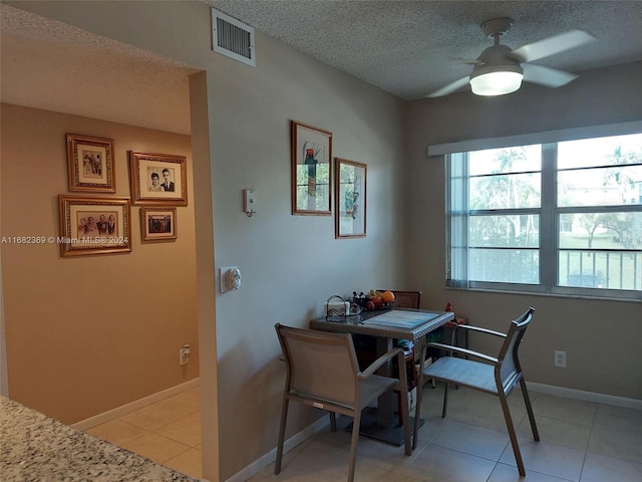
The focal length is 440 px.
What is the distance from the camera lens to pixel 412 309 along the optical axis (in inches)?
121

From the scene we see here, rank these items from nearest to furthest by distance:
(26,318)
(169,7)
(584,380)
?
(169,7) < (26,318) < (584,380)

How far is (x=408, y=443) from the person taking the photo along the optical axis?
2531 mm

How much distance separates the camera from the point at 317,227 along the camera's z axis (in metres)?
2.89

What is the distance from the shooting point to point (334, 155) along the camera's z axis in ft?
9.97

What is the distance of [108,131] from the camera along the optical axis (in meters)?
3.19

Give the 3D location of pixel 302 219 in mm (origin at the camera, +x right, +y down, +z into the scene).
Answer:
(-116, -135, 2756)

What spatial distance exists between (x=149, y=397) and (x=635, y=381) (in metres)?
3.59

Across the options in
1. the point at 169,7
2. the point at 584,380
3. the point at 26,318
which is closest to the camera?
the point at 169,7

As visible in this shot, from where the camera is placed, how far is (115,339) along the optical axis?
323 cm

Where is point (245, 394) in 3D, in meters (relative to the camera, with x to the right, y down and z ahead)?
(-0.41, 0.82, 2.38)

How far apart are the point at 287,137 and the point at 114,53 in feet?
3.34

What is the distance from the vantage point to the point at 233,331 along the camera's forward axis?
2.29 meters

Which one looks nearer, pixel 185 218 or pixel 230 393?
pixel 230 393

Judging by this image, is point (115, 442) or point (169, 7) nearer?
point (169, 7)

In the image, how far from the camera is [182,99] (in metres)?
2.71

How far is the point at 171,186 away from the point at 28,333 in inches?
58.1

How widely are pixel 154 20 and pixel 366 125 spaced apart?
185 cm

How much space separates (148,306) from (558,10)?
130 inches

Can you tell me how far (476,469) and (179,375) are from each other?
243 centimetres

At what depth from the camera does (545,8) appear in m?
2.22

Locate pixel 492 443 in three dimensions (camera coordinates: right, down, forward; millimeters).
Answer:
(1032, 1220, 2660)
